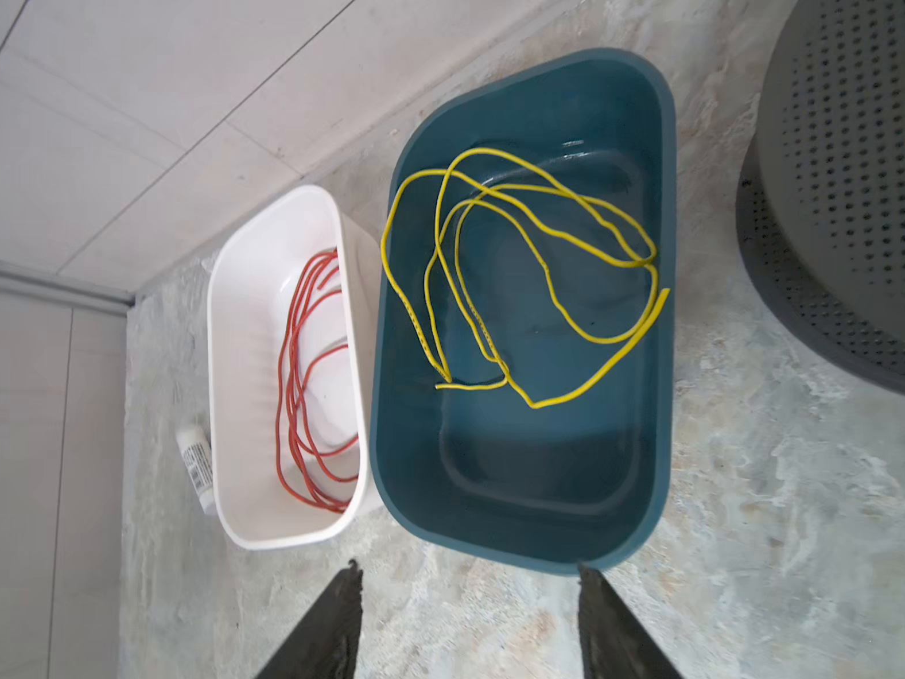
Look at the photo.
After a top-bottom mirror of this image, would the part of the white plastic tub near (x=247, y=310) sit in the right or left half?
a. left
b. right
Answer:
a.
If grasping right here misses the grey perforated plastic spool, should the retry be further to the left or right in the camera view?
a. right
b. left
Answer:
a.
